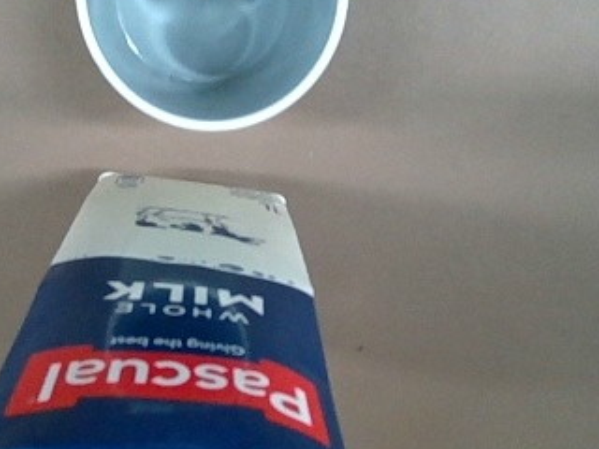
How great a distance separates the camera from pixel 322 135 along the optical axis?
327 millimetres

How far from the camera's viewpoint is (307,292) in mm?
174

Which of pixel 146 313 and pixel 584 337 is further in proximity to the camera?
pixel 584 337

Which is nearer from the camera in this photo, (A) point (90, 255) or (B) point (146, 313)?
(B) point (146, 313)

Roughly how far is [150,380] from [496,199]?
25.6 cm

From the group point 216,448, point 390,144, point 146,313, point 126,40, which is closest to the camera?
point 216,448

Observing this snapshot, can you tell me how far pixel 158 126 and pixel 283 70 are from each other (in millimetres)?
80

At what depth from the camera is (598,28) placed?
33.3 cm

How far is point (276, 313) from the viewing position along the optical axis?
0.508 feet

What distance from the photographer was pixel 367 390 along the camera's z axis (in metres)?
0.366

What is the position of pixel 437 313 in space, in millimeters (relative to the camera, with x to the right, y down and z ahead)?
(65, 43, 360)

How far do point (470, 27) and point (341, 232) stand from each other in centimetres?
10.6

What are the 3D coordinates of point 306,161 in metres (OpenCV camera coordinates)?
(0.002, -0.028, 0.329)

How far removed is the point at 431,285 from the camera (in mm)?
355

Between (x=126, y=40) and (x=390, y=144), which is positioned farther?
(x=390, y=144)

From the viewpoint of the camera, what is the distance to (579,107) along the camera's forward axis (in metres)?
0.342

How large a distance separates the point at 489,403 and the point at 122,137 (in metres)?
0.224

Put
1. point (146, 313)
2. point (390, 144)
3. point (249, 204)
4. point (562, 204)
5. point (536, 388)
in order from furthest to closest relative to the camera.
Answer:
point (536, 388), point (562, 204), point (390, 144), point (249, 204), point (146, 313)

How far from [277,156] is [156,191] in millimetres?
125

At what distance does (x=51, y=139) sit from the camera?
308 millimetres

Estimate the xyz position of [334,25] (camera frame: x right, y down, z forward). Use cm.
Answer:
(1.0, -5.9, 21.7)

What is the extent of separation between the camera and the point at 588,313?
1.221 feet

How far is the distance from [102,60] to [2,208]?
0.125 metres
